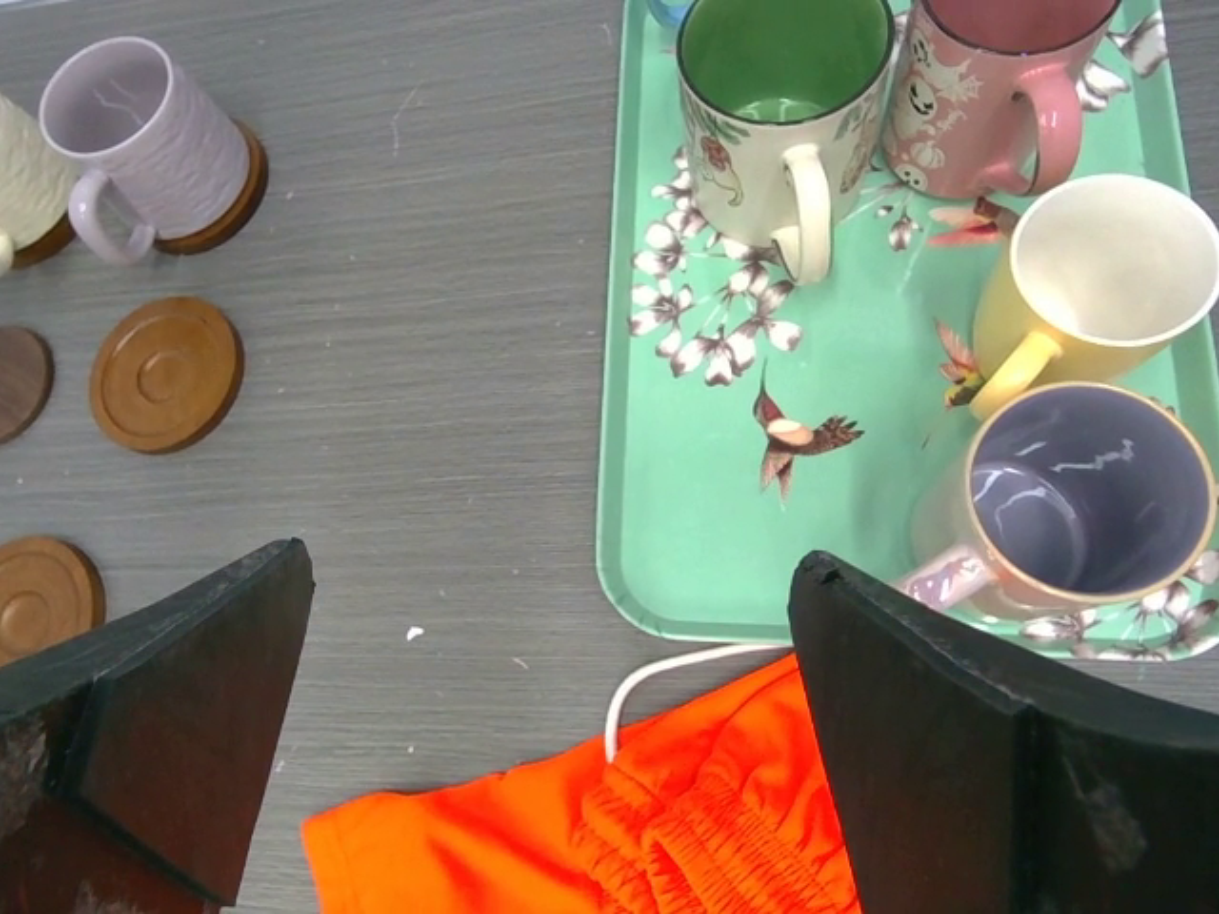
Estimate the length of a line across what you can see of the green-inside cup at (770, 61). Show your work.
Actual size ≈ 10.0 cm
Edge pixels: (679, 61), (886, 61)
Apparent size = 886 - 679 = 207 px
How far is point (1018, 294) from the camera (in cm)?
34.6
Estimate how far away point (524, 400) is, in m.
0.495
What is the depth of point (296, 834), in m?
0.451
